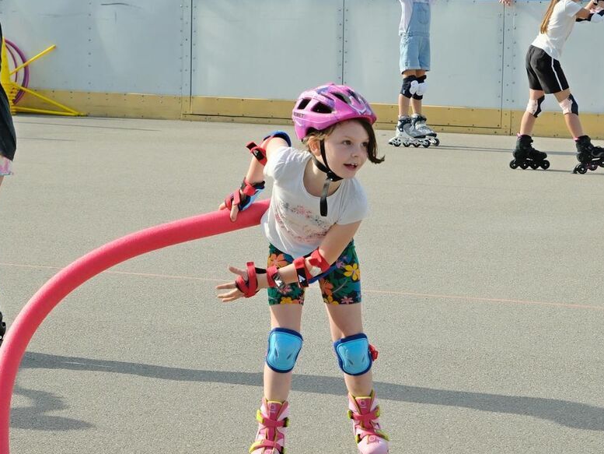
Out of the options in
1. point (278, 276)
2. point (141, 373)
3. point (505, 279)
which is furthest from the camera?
point (505, 279)

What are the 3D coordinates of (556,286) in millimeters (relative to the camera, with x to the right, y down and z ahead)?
(1478, 342, 7731)

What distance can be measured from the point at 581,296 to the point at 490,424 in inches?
95.8

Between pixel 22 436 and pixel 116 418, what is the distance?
0.39 meters

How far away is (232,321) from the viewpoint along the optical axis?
685 cm

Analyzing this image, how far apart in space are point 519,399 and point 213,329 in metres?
1.77

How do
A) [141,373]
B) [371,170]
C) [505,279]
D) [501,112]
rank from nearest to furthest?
[141,373] → [505,279] → [371,170] → [501,112]

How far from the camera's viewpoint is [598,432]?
5139mm

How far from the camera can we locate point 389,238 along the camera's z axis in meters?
9.18

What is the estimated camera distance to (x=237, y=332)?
660 cm

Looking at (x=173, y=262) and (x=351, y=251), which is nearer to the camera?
(x=351, y=251)

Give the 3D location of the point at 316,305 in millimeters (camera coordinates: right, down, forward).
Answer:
(80, 423, 7214)

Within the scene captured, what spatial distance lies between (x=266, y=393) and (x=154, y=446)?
0.62 meters

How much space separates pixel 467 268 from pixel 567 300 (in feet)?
3.12

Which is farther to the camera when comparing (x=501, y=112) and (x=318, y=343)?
(x=501, y=112)

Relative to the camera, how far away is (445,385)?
5.75m

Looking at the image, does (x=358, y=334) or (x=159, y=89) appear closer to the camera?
(x=358, y=334)

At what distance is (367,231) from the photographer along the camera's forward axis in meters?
9.42

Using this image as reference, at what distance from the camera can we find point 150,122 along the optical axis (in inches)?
656

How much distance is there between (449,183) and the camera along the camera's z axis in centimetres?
1187

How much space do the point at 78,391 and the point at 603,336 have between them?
8.57ft

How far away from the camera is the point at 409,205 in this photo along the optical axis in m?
10.6

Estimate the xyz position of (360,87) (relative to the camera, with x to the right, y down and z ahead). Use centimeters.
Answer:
(70, -168, 1616)
